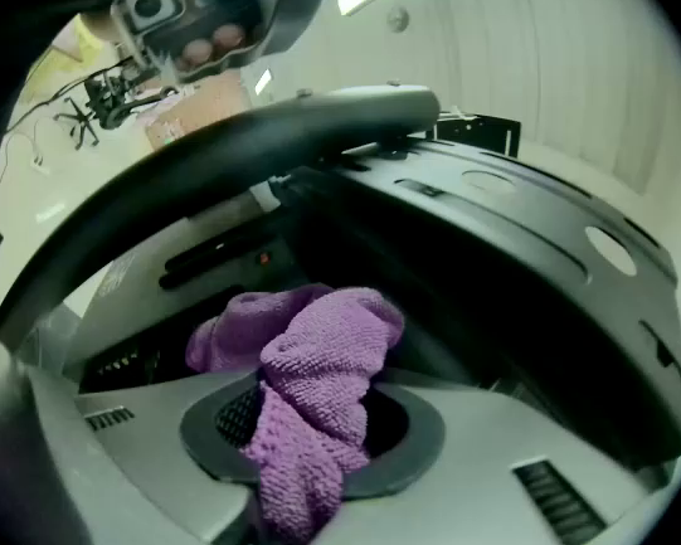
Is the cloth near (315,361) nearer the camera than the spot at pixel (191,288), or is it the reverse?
cloth near (315,361)
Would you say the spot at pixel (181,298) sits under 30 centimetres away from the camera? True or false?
true
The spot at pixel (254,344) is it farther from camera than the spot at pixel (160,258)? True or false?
false
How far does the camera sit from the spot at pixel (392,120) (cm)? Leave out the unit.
14
